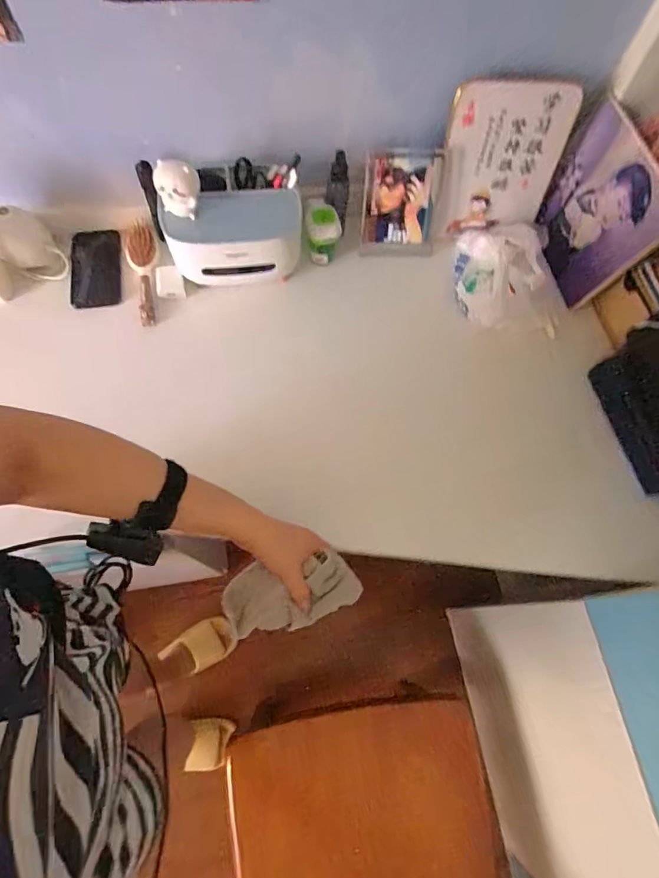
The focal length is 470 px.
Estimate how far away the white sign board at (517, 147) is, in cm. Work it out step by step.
Edges: (511, 78), (511, 222)
Real size ≈ 22.8 cm
Size in the image = 222 - 78 = 144 px
Depth = focal length × real size / size in the image = 470 × 22.8 / 144 = 74.4 cm
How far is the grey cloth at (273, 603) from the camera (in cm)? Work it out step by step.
Edges: (222, 609), (361, 583)
Real size ≈ 15.9 cm
Size in the image = √((361 - 222)² + (609 - 583)²) = 141 px
Depth = focal length × real size / size in the image = 470 × 15.9 / 141 = 53.0 cm
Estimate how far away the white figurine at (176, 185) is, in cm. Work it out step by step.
Edges: (176, 159), (176, 216)
Real size ≈ 8.0 cm
Size in the image = 216 - 159 = 57 px
Depth = focal length × real size / size in the image = 470 × 8.0 / 57 = 66.0 cm
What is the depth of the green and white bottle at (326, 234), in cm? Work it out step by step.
Edges: (321, 203), (328, 264)
Real size ≈ 10.0 cm
Size in the image = √((328 - 321)² + (264 - 203)²) = 61 px
Depth = focal length × real size / size in the image = 470 × 10.0 / 61 = 77.0 cm
